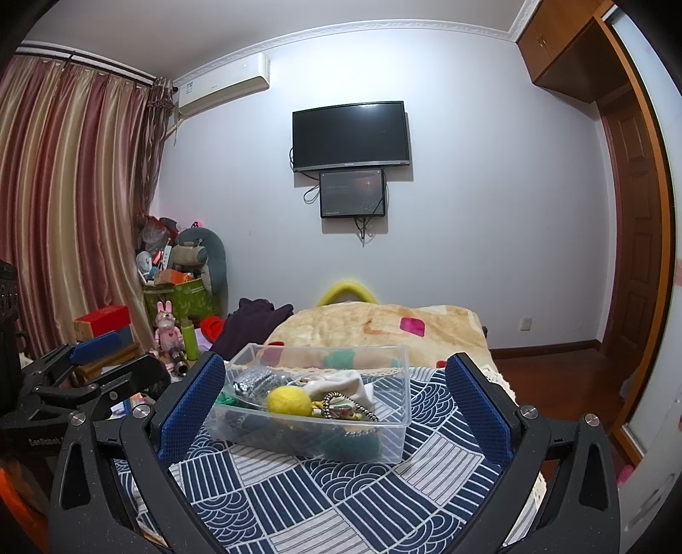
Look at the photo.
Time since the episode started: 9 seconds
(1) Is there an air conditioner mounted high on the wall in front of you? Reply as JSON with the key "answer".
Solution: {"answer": "yes"}
(2) Distance between the beige blanket at pixel x=375, y=328 and the blue-and-white patterned cloth at pixel x=333, y=503 please
(Unit: centimeters) No need to be exact. Leave out the unit.
Solution: 65
(3) What's the z-distance of the beige blanket at pixel x=375, y=328 from the camera in centimeters? No need to be exact. Leave out the unit.
Solution: 82
(4) Is the gap between the camera and the spot at pixel x=341, y=382 smaller than 40 cm?
Solution: Yes
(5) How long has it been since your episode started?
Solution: It has been 9 seconds since the episode started.
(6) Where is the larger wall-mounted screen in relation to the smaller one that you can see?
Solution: The larger screen is directly above the smaller one on the wall.
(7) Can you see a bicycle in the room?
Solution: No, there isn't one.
